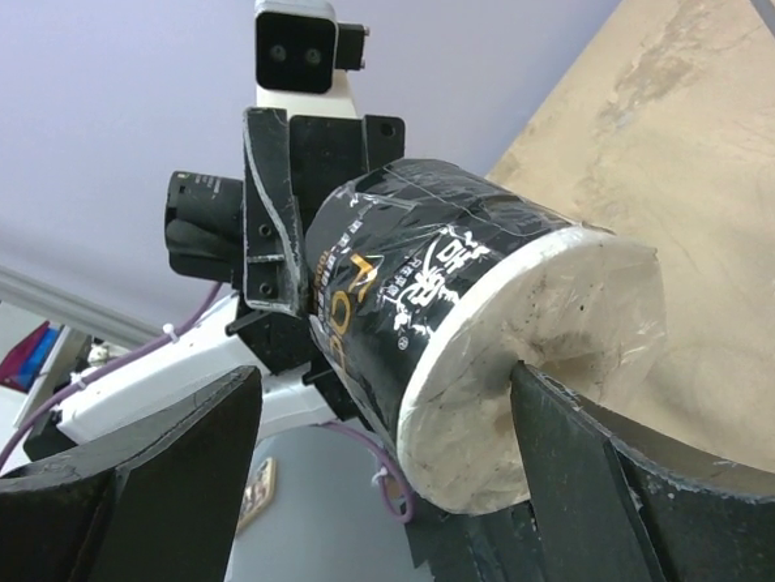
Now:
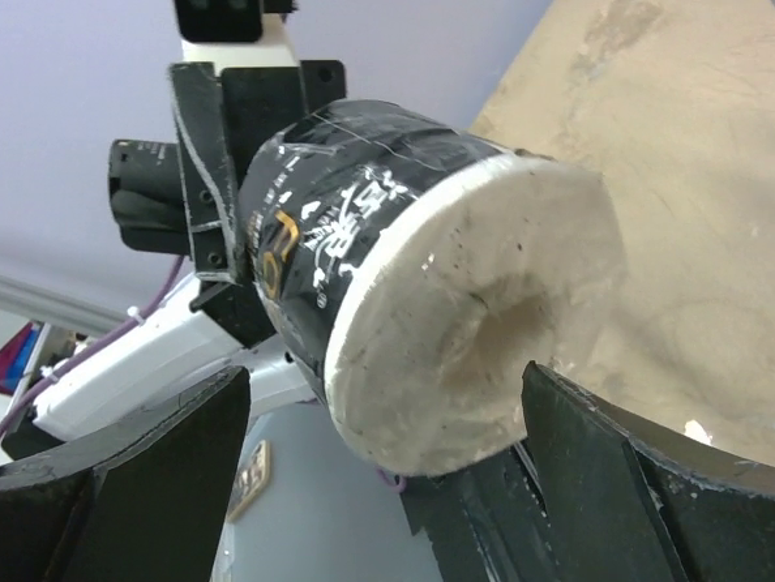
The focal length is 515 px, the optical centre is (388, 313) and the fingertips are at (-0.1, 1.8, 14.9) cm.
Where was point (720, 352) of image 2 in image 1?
[737, 409]
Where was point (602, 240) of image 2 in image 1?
[651, 307]
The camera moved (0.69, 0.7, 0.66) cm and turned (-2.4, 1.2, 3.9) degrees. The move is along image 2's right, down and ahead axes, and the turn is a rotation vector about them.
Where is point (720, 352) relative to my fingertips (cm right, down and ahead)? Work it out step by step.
Same point in image 1: (737, 409)
Lens distortion: small
With the camera's turn undone = (737, 409) rotated by (2.4, -1.2, -3.9) degrees = (724, 363)
Shift in y = 363 - 352 = 11 px
Pixels from centre = 363 - 313 = 50 px
Depth = (focal length * move down - pixels from centre * move ahead) / shift = (515 * 0.7 - 50 * 0.66) / 11 = (360.5 - 33) / 11 = 327.5 / 11 = 29.8 cm
Right of the camera: about 19.5 cm
Down from the camera: about 2.3 cm
Offset = (right, down, depth) - fingertips = (19.5, 2.3, 29.8) - (-0.1, 1.8, 14.9) = (19.6, 0.5, 14.9) cm
Is that point where the fingertips would close? no
